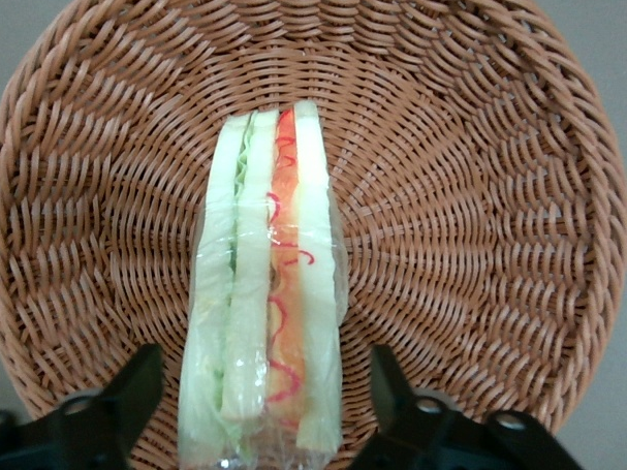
Sliding the camera sideways to get the basket at pixel (482, 181) out of the shot quickest, which way should it move, right or left?
A: right B: left
B
In normalised coordinates running from -1 at the right edge to +1 at the left edge, is the basket at pixel (482, 181)'s horizontal coordinate positive or negative?
A: positive B: negative
B
